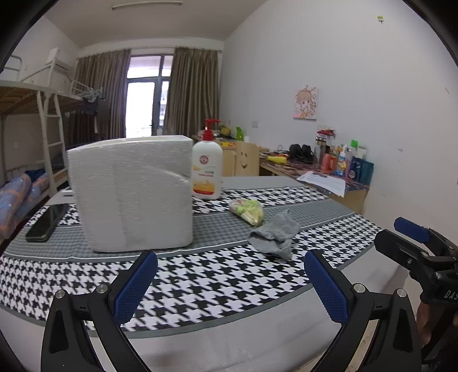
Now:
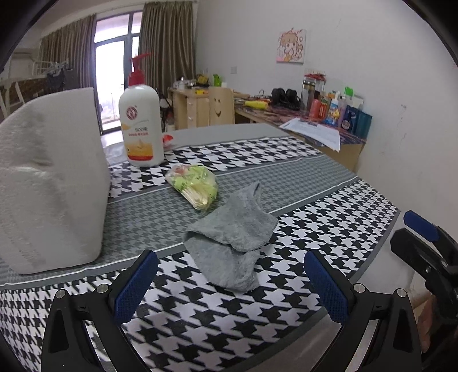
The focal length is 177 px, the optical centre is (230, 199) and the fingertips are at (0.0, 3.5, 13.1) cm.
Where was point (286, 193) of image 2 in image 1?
[303, 220]
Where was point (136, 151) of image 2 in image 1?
[202, 187]
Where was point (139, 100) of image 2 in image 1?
[211, 152]
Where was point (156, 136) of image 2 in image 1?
[218, 178]
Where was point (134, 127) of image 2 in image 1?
[204, 170]
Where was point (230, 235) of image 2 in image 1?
[275, 233]
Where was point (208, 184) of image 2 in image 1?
[259, 210]
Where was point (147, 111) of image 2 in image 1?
[216, 160]
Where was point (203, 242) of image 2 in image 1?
[259, 239]
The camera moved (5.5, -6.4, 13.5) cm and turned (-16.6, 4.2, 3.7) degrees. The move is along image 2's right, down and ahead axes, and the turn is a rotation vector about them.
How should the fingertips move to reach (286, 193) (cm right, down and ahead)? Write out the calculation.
Match in image 1: (303, 220)
Lens distortion: too large to triangulate
Estimated depth ≈ 25.2 cm
Right of the camera ≈ 8.3 cm
Down from the camera ≈ -0.9 cm
Offset = (right, down, depth) - fingertips = (8.3, -0.9, 25.2) - (0.0, 3.5, 13.1) = (8.3, -4.4, 12.1) cm
Between the fingers? no
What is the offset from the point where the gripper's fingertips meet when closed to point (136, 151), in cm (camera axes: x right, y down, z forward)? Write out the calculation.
Match in image 1: (202, 187)
Lens distortion: too large to triangulate
Estimated depth ≈ 26.3 cm
Right of the camera ≈ -16.1 cm
Down from the camera ≈ -8.2 cm
Offset = (right, down, depth) - fingertips = (-16.1, -8.2, 26.3) - (0.0, 3.5, 13.1) = (-16.1, -11.7, 13.2) cm
Between the fingers? no
